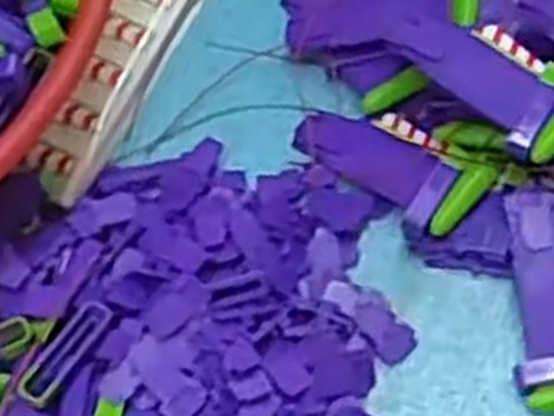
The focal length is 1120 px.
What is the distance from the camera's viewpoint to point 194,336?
0.440m

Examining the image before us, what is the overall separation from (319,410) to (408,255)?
0.080m

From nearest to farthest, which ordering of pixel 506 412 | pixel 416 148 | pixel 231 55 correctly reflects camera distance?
pixel 506 412 < pixel 416 148 < pixel 231 55

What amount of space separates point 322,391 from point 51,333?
10.9 centimetres

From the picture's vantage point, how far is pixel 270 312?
0.450 meters

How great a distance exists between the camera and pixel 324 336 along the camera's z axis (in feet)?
1.455

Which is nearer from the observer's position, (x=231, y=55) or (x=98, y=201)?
(x=98, y=201)

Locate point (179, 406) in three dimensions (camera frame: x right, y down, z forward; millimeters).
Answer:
(-37, 76, 433)

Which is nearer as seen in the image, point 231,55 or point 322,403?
point 322,403

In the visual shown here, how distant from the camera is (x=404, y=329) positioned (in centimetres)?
45.1

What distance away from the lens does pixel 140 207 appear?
18.84 inches

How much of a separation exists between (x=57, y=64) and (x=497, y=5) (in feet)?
0.643

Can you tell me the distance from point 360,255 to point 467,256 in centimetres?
4.5

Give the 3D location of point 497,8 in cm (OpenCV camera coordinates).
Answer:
(9.9, -9.0, 49.7)

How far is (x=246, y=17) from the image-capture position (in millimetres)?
543

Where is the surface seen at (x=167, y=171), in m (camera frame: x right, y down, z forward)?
(-0.047, -0.016, 0.493)

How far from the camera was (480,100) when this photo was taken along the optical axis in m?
0.456

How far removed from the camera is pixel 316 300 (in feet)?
1.503

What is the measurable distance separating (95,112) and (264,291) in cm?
11.7

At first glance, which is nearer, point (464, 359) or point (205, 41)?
point (464, 359)

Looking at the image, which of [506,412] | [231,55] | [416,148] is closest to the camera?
[506,412]

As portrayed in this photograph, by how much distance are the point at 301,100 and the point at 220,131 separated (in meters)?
0.040

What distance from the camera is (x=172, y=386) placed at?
0.435m
